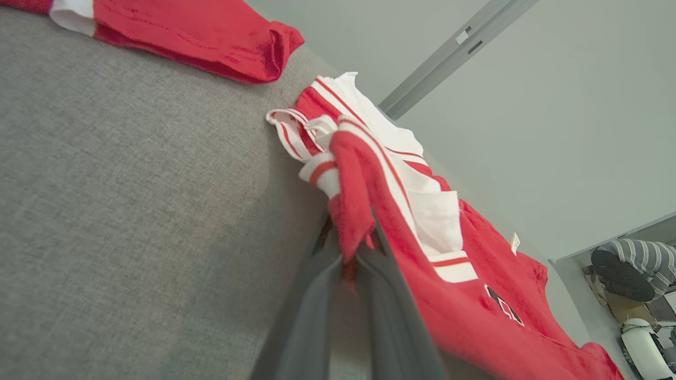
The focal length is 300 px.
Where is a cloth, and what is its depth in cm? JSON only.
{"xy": [624, 281], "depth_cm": 219.6}
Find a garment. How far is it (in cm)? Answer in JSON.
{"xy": [651, 256], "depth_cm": 212.2}
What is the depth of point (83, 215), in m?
0.114
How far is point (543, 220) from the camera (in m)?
0.948
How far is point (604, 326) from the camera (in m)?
2.102
